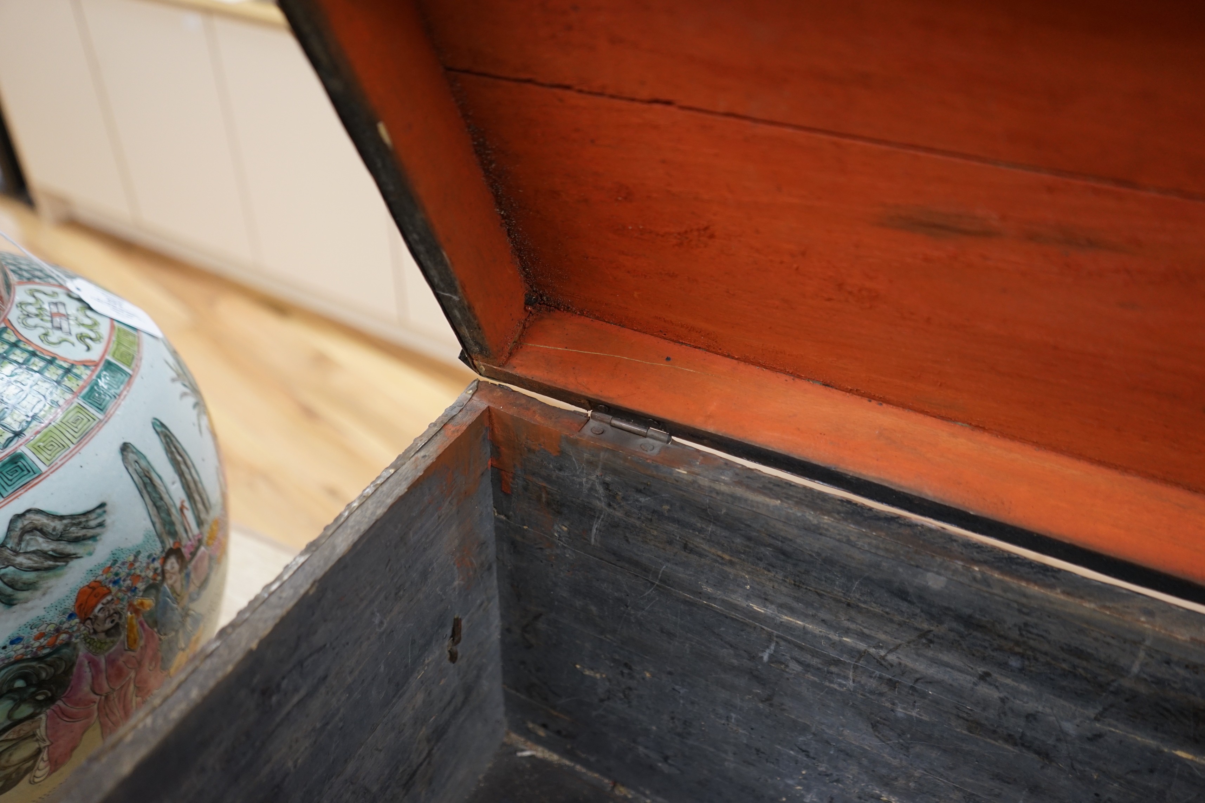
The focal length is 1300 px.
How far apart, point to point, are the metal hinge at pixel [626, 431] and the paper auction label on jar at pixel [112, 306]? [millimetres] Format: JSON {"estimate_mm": 324}
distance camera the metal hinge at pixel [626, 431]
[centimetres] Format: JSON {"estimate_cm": 76.0}
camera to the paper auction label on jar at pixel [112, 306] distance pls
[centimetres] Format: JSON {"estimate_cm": 79.3}
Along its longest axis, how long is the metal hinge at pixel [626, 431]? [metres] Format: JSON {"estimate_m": 0.049}
